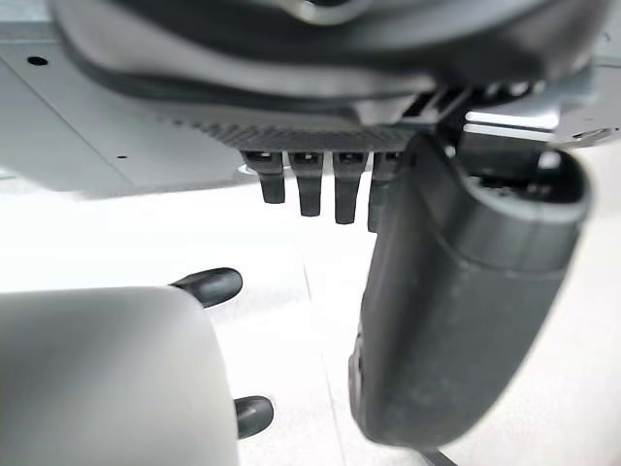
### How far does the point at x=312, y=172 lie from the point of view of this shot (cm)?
About 13.7 cm

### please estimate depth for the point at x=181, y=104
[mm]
About 62 mm

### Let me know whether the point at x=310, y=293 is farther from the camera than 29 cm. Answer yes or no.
Yes

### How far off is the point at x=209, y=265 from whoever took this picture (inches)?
About 21.2 in

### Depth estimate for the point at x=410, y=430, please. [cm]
About 7.1 cm

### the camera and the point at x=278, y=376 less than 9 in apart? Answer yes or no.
No

